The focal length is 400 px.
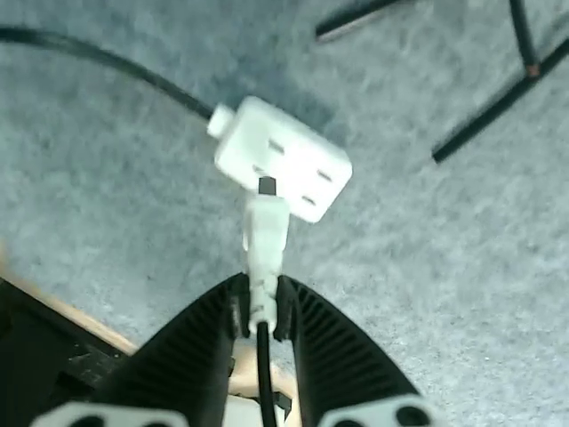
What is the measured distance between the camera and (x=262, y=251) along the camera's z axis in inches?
4.77

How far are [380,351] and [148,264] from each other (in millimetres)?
148

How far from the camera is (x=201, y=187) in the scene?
0.180m

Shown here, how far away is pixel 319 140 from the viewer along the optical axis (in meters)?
0.154

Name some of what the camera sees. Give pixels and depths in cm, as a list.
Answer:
- white two-prong plug [264,233]: 12.2 cm

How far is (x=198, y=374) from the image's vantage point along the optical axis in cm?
8.6

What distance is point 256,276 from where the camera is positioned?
119 mm

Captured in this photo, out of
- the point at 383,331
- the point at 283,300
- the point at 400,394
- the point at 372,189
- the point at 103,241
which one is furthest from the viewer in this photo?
the point at 383,331

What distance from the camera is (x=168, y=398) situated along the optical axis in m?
0.079

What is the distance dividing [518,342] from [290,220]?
0.149m

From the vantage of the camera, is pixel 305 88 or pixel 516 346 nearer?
pixel 305 88

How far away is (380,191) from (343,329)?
0.090 metres

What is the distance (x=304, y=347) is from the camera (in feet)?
0.318

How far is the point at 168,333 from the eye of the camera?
0.095 m

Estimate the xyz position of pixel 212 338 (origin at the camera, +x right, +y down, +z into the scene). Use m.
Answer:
(-0.020, 0.030, 0.097)

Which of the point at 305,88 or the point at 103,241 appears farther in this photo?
the point at 103,241

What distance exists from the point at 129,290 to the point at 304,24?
0.160 metres

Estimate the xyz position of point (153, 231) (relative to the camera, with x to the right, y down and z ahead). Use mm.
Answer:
(-68, 9, 194)
